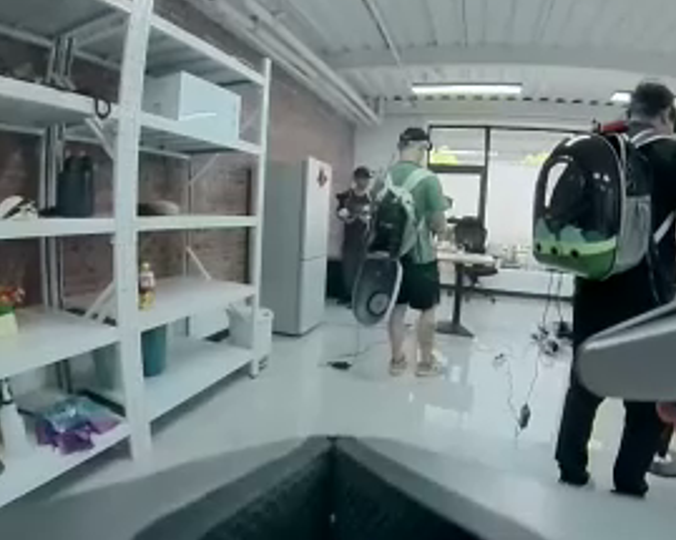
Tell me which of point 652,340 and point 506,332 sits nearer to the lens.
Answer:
Point 652,340.
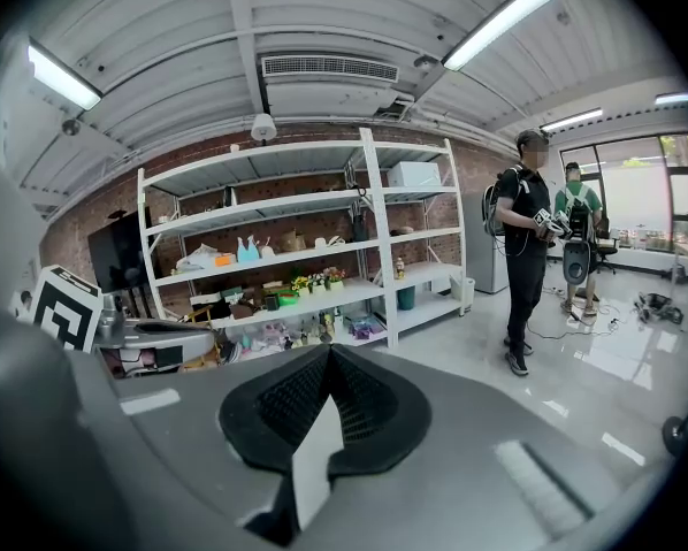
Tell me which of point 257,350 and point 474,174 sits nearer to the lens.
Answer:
Point 257,350.
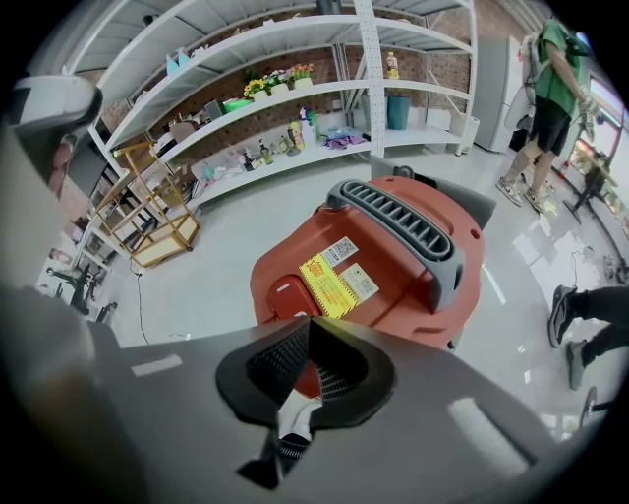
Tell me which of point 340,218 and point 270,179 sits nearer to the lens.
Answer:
Point 340,218.
